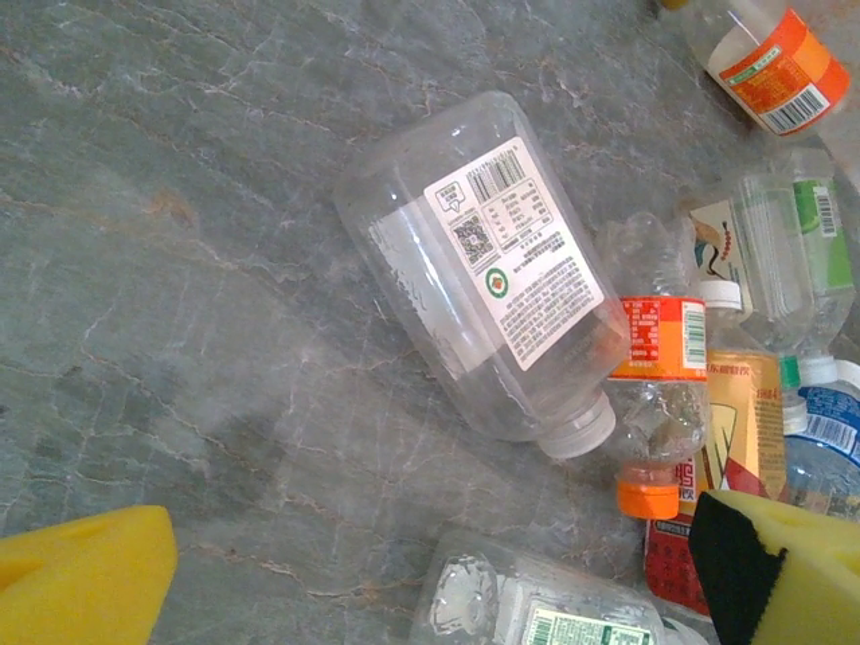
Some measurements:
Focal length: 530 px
Question: To tap the orange cap at [647, 503] on the edge nearest to the gripper, which edge should the gripper aim for, right or left as seen by the camera?
A. right B. left
Answer: B

Question: To tap the orange cap at [647, 503] on the edge nearest to the gripper, which edge should the gripper aim for, right or left as seen by the camera?
A. right B. left
Answer: B

